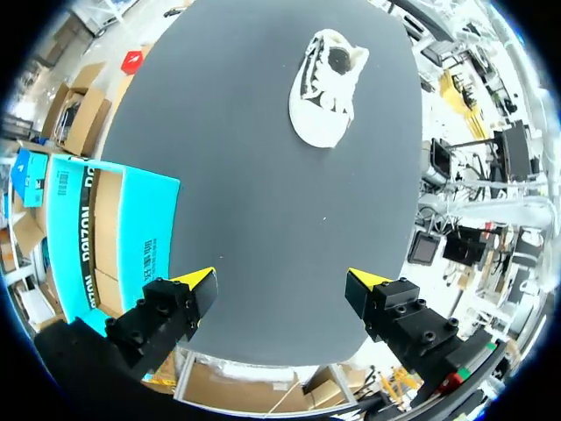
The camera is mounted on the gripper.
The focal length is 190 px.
quick check: the spot at pixel (188,131) or the spot at pixel (434,147) closer to cam? Reply in plain English.
Answer: That would be the spot at pixel (188,131).
Determine whether the spot at pixel (288,281) is located at a distance greater than 0.6 metres from the camera. Answer yes or no.
Answer: no
the depth at the spot at pixel (267,88) in m? Round it. Reply in plain English.
Answer: Depth: 0.28 metres.
Please give distance of the spot at pixel (268,136) from the spot at pixel (288,281). (in m) Round it. Reply in plain English.
Answer: Close to 0.25 metres.
How far off is the spot at pixel (268,136) from whoever took this picture in m? Round it. Reply in plain English.
Answer: That's 0.28 metres.
Kindly provide the distance between the spot at pixel (138,151) and the spot at pixel (188,131). (in m) Round it. Reply in plain English.
Answer: Looks like 0.11 metres.
how far is the spot at pixel (267,88) from the spot at pixel (230,350) in real life
(in m) Round it. Reply in plain English.
Answer: They're about 0.53 metres apart.
